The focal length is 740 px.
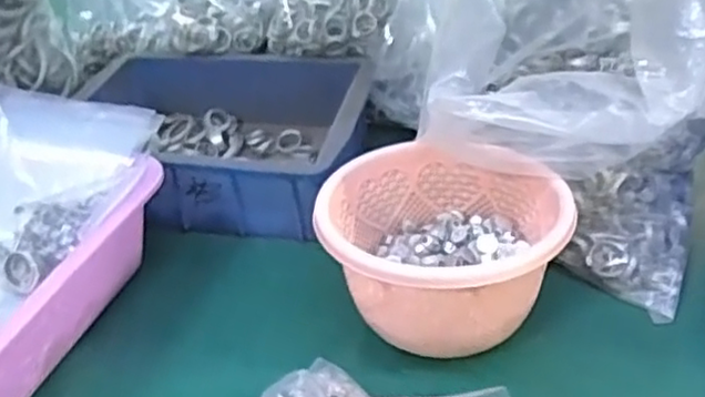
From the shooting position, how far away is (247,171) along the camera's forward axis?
537mm

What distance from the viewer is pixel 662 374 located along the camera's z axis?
440 millimetres

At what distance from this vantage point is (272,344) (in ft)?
1.60

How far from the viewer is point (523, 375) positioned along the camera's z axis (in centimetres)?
44.5

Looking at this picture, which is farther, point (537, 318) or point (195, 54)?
point (195, 54)

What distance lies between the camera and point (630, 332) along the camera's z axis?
0.47 meters

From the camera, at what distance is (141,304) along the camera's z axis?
0.53 meters

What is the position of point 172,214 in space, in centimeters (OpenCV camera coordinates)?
(-13.8, 1.2, 56.9)

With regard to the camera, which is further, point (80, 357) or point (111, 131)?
point (111, 131)

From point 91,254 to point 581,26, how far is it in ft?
1.39

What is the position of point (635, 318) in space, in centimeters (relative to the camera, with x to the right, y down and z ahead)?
(18.0, 7.6, 47.2)

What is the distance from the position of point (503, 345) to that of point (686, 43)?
206mm

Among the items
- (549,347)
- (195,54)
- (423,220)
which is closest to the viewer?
(549,347)

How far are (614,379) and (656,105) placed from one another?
0.16m

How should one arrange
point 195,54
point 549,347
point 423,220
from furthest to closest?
point 195,54 → point 423,220 → point 549,347

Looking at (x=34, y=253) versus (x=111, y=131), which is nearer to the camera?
(x=34, y=253)

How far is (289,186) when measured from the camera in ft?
1.74

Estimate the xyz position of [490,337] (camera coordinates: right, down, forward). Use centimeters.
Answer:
(8.0, 8.1, 43.1)

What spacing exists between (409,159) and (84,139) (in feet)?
0.78

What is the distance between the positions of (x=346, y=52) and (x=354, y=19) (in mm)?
29

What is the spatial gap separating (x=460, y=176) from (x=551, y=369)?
0.459 ft

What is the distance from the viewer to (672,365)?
444mm

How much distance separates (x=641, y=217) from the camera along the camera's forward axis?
1.603ft
